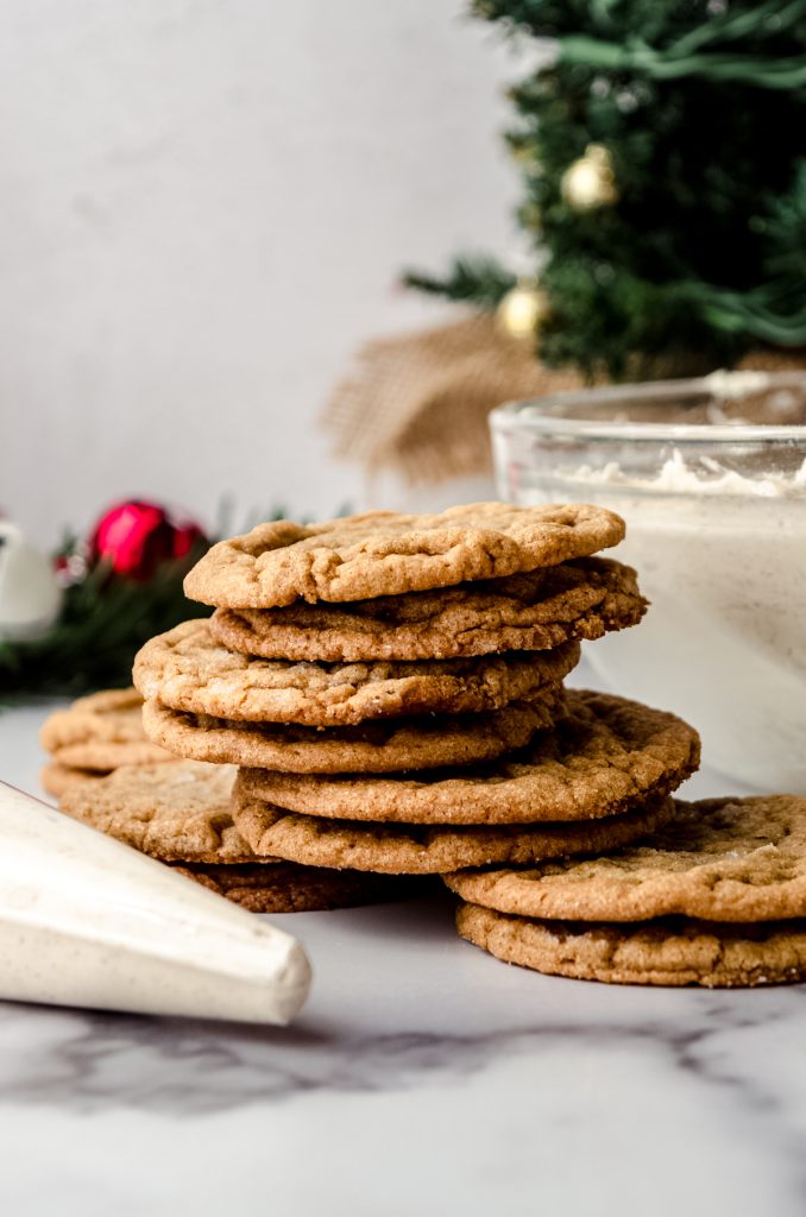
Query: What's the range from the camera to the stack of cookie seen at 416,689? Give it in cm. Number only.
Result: 36.5
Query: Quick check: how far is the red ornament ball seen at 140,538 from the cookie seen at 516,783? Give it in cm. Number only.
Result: 25.9
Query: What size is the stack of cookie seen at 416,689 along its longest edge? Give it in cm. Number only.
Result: 9.6
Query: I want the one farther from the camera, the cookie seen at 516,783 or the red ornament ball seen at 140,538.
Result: red ornament ball
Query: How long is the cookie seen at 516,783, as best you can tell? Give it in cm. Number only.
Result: 7.8
